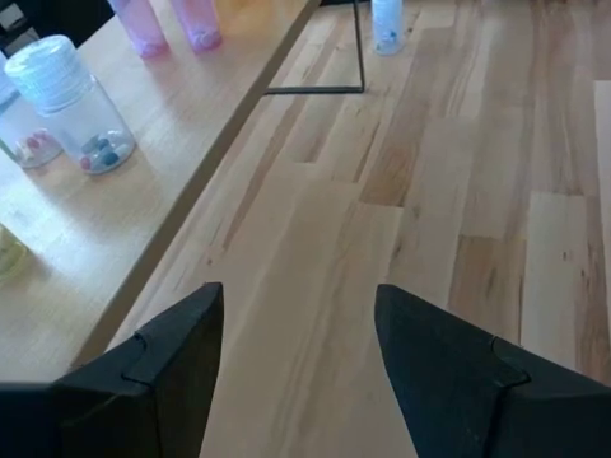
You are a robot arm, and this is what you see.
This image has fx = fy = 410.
**Which side of the gripper, right or left, faces away from the pink bottle @ (192, 24) in the camera image? Answer in JSON.**
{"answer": "right"}

**Which side of the pink bottle @ (192, 24) do I put my fingers on to slide it closer to the gripper, left or right, in the camera view? Answer in JSON.**
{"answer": "left"}

